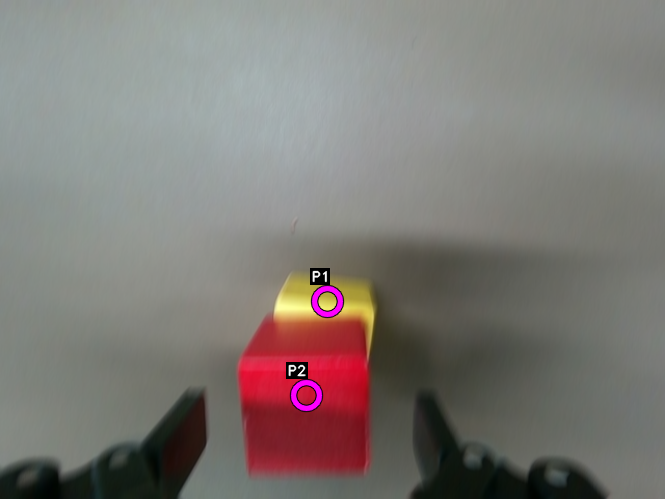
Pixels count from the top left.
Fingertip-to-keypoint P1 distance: two inches.
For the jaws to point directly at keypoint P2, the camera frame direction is up.
